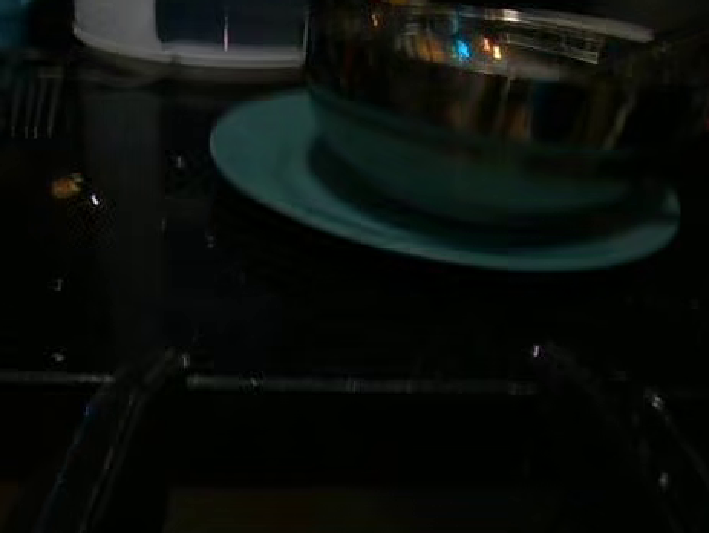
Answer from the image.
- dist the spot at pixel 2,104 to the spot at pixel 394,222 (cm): 22.8
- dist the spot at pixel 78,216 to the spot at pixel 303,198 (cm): 9.2
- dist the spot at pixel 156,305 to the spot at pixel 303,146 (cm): 14.8
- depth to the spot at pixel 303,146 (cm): 32.0
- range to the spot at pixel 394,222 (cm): 25.7
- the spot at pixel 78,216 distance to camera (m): 0.243
